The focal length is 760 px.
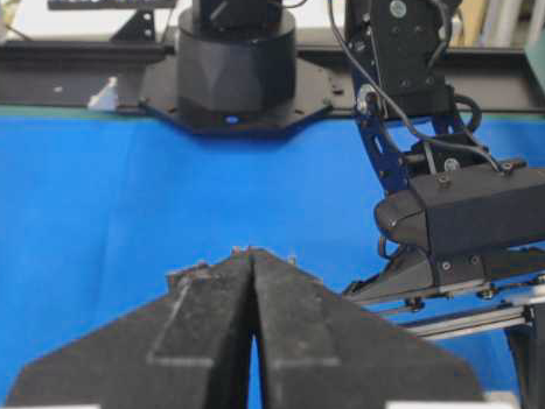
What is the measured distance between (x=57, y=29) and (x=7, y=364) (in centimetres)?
72.5

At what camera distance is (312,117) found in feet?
2.533

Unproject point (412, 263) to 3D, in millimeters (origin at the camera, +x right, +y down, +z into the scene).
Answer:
(71, 30, 387)

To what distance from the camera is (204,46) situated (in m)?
0.720

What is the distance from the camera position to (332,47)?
0.915 m

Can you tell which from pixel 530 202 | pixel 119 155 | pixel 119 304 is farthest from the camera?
pixel 119 155

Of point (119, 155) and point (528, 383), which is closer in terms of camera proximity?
point (528, 383)

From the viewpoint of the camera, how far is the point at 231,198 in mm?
668

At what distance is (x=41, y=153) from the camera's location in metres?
0.709

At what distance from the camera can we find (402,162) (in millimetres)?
427

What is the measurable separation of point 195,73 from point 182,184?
0.424 feet

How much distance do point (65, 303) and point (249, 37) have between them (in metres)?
0.317

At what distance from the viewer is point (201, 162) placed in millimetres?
712

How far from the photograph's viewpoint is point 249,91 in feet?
2.447

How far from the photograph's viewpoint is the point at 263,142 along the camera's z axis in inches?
29.47

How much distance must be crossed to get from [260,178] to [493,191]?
1.131 feet

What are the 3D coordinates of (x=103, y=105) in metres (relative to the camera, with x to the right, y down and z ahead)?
(-0.173, -0.101, 0.779)

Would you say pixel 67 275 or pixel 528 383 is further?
pixel 67 275

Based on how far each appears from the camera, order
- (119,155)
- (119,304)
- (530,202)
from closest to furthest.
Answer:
(530,202) → (119,304) → (119,155)

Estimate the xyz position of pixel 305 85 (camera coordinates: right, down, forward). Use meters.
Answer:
(0.035, -0.127, 0.819)

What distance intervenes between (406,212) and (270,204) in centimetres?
29.6

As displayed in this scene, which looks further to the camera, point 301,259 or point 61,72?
point 61,72

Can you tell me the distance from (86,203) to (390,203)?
0.339m
